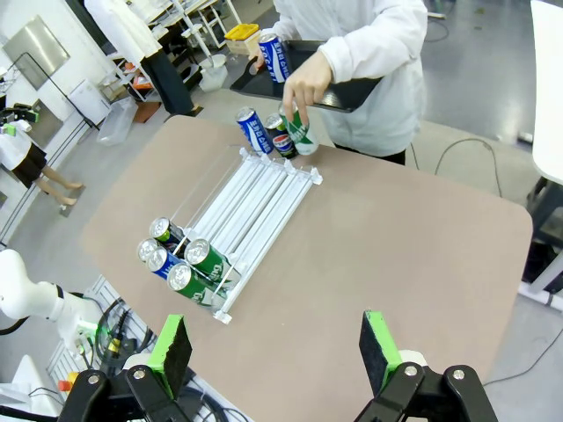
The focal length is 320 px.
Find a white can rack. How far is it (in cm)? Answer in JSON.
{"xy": [241, 217], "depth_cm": 73.2}
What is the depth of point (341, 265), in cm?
59.6
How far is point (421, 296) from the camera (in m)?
0.51
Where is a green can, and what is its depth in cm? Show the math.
Position in the image: (200, 254)
Opposite edges: (204, 274), (221, 254)
Apparent size = sqrt((221 - 204)**2 + (274 - 254)**2) = 26 px
Physical size ~ 4.8 cm
Distance from the camera = focal length * physical size / apparent size = 320 * 4.8 / 26 = 59.1 cm
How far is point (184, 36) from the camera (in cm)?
285.9
